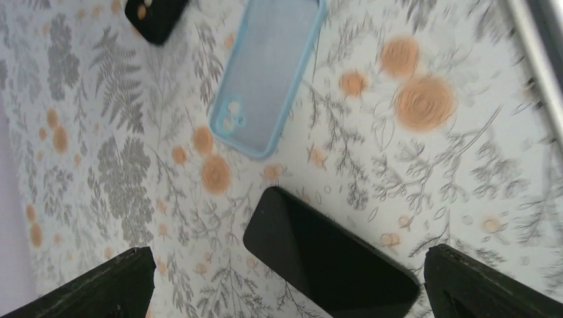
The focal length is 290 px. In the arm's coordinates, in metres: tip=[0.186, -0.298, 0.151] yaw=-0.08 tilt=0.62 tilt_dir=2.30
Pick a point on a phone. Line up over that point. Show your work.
Phone: pixel (358, 285)
Going straight down, the gripper lands at: (376, 196)
Offset right in the image ≈ -0.013 m
Offset up in the image ≈ -0.071 m
Image right, in the arm's axes = (cos(yaw), sin(yaw)) = (cos(-0.08), sin(-0.08)) = (0.997, -0.080)
Image up, in the arm's axes = (-sin(yaw), cos(yaw)) = (0.080, 0.997)
Move = offset right × image right + offset up × image up = -0.013 × (0.997, -0.080) + (-0.071) × (0.080, 0.997) = (-0.019, -0.070) m
New position = tip + move = (0.186, -0.298) + (-0.019, -0.070) = (0.167, -0.368) m
Length of the move = √((-0.019)² + (-0.070)²) = 0.073 m
Lined up before the move (within 0.02 m)? 0.073 ≥ 0.02, so no
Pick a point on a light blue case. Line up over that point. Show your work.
Light blue case: pixel (282, 22)
Going straight down, the gripper lands at: (376, 196)
Offset right in the image ≈ -0.080 m
Offset up in the image ≈ 0.154 m
Image right, in the arm's axes = (cos(yaw), sin(yaw)) = (cos(-0.08), sin(-0.08)) = (0.997, -0.080)
Image up, in the arm's axes = (-sin(yaw), cos(yaw)) = (0.080, 0.997)
Move = offset right × image right + offset up × image up = -0.080 × (0.997, -0.080) + 0.154 × (0.080, 0.997) = (-0.067, 0.160) m
New position = tip + move = (0.186, -0.298) + (-0.067, 0.160) = (0.119, -0.138) m
Length of the move = √((-0.067)² + 0.160²) = 0.173 m
Lined up before the move (within 0.02 m)? 0.173 ≥ 0.02, so no
